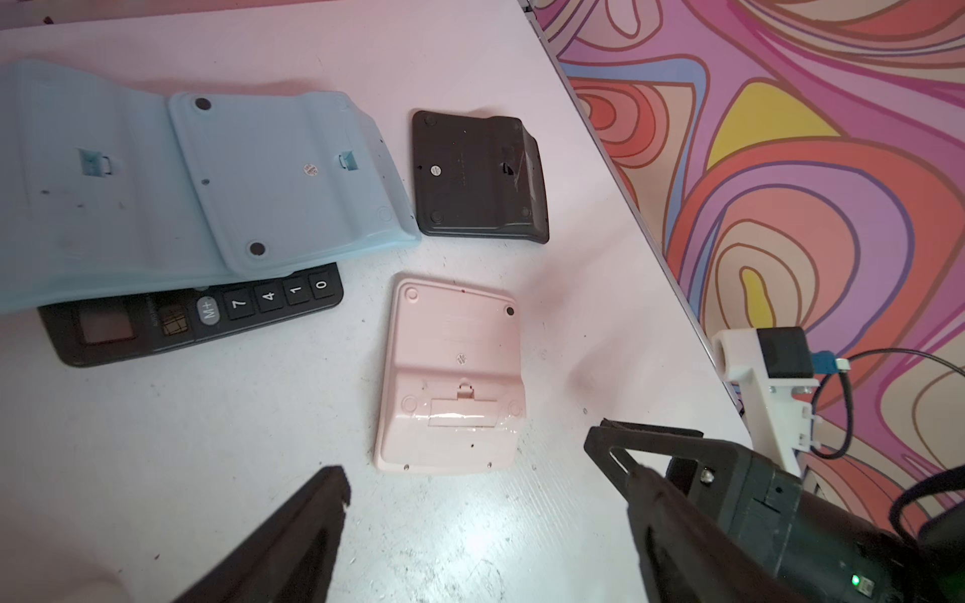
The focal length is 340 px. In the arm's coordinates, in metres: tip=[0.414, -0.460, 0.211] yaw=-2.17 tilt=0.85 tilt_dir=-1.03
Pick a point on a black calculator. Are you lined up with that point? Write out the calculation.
Black calculator: at (108, 329)
Going straight down, the gripper lands at: (384, 436)
Offset right in the picture ≈ -0.153 m
Offset up in the picture ≈ 0.058 m
Picture right, in the arm's axes = (cos(yaw), sin(yaw)) = (cos(-2.17), sin(-2.17)) = (-0.564, -0.826)
Picture up, in the arm's axes = (-sin(yaw), cos(yaw)) = (0.826, -0.564)
Move = offset right × picture right + offset up × picture up = -0.153 × (-0.564, -0.826) + 0.058 × (0.826, -0.564) = (0.134, 0.094) m
New position = tip + move = (0.414, -0.460) + (0.134, 0.094) = (0.548, -0.366) m
Distance to move = √(0.134² + 0.094²) = 0.164 m
Lined up (within 0.02 m)? 0.164 ≥ 0.02, so no
